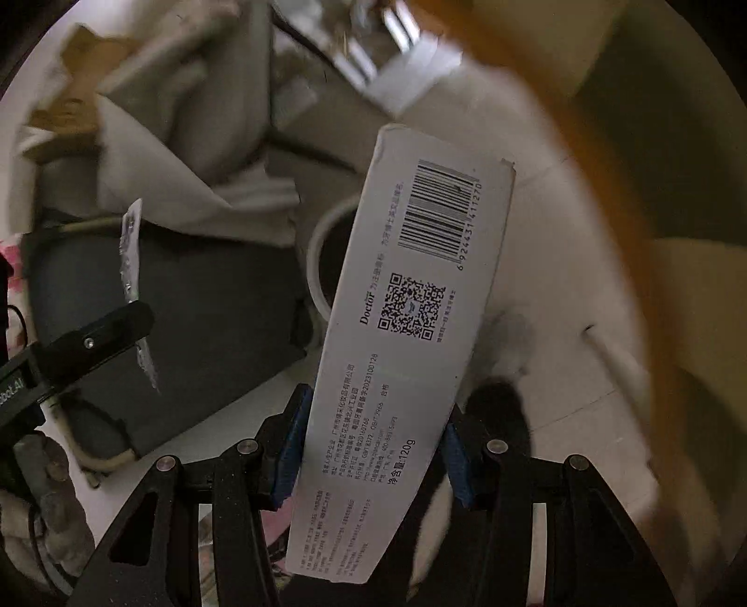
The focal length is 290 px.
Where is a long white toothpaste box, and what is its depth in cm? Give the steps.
Location: (406, 336)
Opposite edges: (324, 344), (462, 380)
Size in pixels = √((462 − 324)² + (380 − 344)²) = 143 px
Actual size ≈ 4.5 cm
Distance from the camera = focal length × actual size / size in pixels = 290 × 4.5 / 143 = 9.1 cm
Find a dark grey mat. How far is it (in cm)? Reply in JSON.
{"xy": [196, 327], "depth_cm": 48.0}
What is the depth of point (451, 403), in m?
0.09
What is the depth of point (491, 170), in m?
0.08
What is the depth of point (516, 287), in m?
0.58
